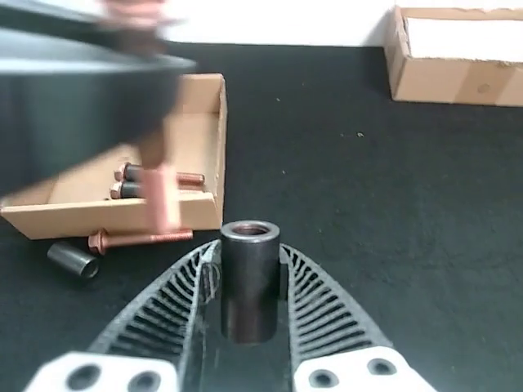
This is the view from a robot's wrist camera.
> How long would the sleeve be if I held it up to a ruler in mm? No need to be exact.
42 mm
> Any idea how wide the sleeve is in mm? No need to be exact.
20 mm
